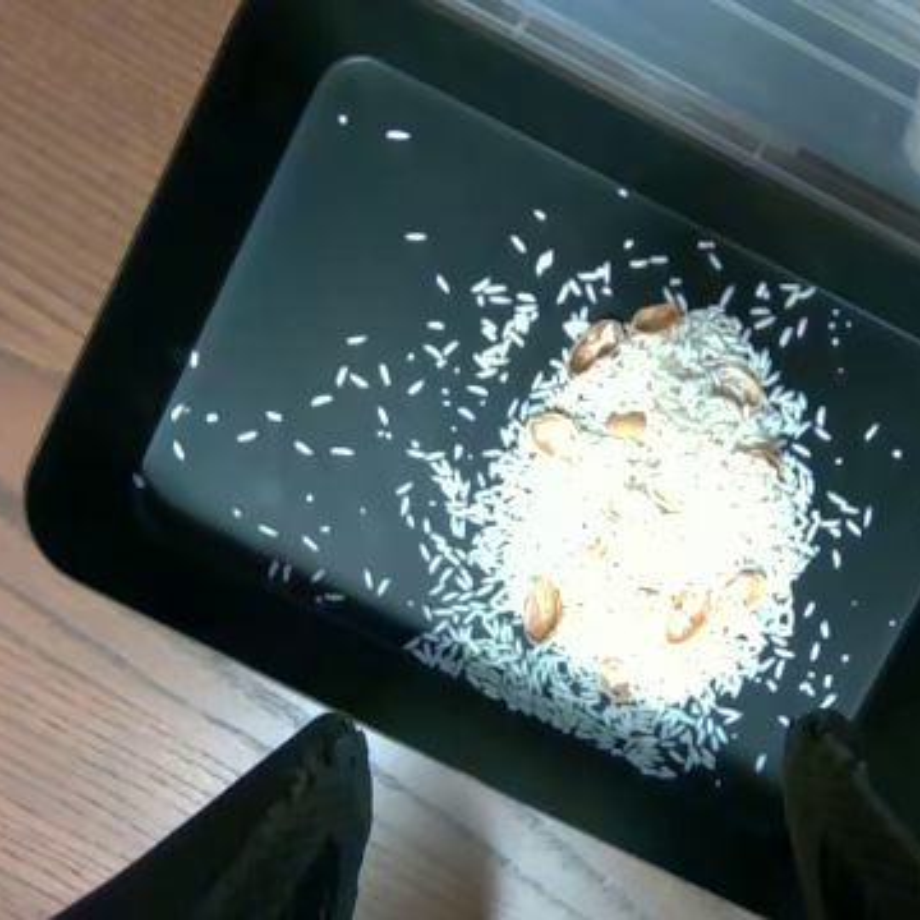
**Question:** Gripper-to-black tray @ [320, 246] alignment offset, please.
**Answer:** Left by 7.8 cm, then up by 1.8 cm.

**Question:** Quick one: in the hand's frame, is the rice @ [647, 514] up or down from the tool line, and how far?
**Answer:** Down by 6.0 cm.

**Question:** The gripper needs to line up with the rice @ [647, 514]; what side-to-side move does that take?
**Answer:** Right by 2.6 cm.

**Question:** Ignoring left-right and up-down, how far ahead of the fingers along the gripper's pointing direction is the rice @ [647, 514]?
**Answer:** 16.1 cm.

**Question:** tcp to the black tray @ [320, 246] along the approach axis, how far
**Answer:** 19.5 cm.

